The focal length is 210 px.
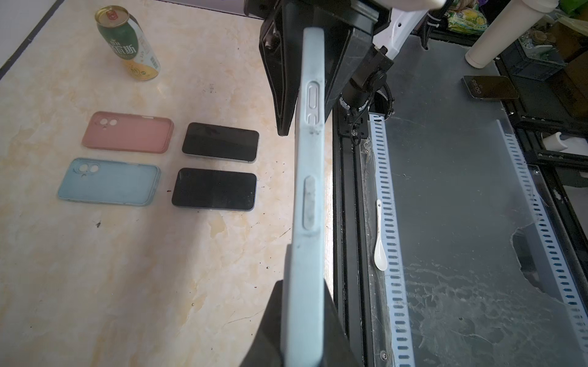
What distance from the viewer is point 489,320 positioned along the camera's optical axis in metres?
0.373

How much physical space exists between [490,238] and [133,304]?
2.208ft

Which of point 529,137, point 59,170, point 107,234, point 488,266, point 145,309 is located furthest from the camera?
point 529,137

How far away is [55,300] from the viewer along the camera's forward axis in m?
0.303

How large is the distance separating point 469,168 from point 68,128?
0.871 meters

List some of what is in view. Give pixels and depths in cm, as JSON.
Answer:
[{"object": "bare black phone", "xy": [214, 189], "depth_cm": 39.0}, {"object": "pale blue phone case", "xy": [309, 158], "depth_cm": 7.7}]

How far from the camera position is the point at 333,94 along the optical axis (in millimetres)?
160

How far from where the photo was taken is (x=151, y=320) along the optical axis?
0.311 metres

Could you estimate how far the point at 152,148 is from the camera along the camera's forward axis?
407 millimetres

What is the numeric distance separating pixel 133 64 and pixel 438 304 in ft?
2.420

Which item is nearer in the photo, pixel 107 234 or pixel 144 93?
pixel 107 234

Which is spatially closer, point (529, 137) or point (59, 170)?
point (59, 170)

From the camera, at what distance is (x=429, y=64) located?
61.9cm

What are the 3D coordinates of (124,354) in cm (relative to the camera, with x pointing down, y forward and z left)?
(23.9, 29.2, 24.4)

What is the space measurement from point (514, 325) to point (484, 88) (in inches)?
21.96

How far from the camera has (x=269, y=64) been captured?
0.553ft

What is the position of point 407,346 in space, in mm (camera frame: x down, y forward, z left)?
(266, 340, -184)

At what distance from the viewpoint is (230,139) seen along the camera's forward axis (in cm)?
43.2
